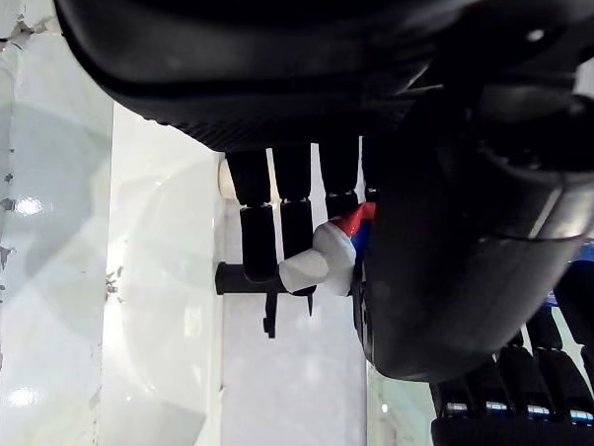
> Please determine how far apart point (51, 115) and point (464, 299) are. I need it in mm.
198 mm
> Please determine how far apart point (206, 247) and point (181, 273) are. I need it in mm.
59 mm
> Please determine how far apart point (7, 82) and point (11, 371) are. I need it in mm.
128 mm
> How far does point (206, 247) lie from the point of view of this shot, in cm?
52.0 cm
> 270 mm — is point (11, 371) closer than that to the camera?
yes
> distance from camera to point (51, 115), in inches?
6.2 in
